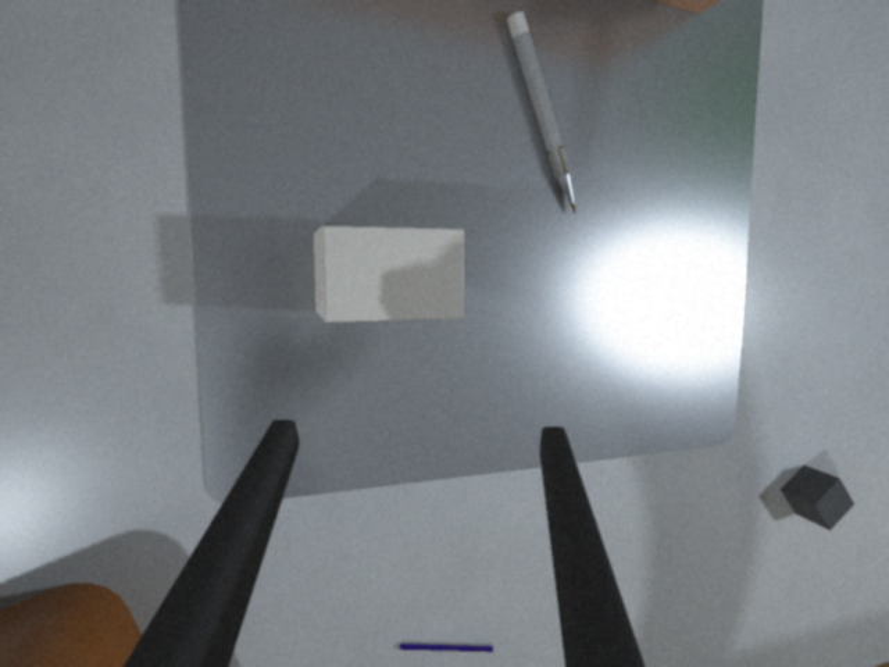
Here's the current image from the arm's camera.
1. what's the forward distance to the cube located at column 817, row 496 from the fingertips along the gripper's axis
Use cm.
Something like 15.3 cm.
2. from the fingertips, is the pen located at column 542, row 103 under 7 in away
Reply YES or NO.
NO
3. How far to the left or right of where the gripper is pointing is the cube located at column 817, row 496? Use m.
About 0.262 m right.
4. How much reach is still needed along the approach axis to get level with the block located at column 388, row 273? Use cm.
About 10.0 cm along the axis.
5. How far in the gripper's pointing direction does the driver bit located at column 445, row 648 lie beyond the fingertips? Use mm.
It's 58 mm.
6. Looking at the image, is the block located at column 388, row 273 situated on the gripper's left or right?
Left, judging by the image.
